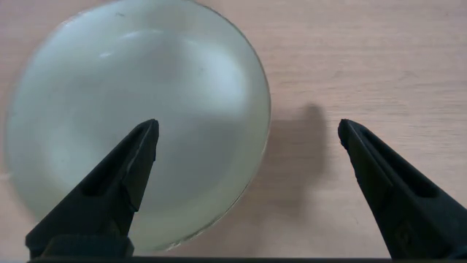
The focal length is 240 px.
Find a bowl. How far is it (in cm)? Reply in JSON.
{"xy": [144, 59], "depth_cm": 15.8}
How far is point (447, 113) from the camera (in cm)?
14.5
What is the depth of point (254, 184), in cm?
14.2
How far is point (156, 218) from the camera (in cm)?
13.5
